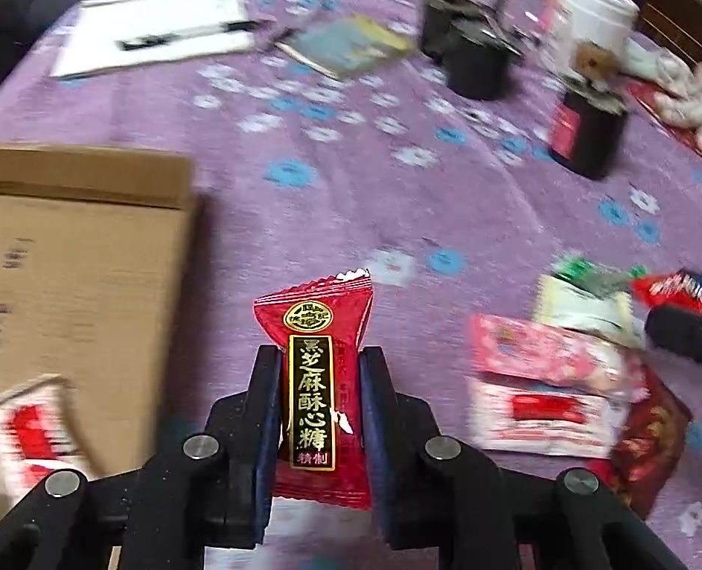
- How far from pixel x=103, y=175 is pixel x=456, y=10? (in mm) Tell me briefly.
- Somewhere around 329 mm.
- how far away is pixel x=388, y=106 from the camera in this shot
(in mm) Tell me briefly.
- Somewhere near 333 mm.
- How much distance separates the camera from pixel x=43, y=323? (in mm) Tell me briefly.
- Somewhere near 183 mm.
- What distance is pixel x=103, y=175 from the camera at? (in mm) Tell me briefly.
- It's about 217 mm away.
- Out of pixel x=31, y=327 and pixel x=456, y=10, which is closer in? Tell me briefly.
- Should be pixel x=31, y=327.
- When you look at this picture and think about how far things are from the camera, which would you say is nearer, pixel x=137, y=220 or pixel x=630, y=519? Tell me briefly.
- Pixel x=630, y=519, I think.
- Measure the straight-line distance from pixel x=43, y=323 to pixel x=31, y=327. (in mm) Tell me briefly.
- Around 7 mm.
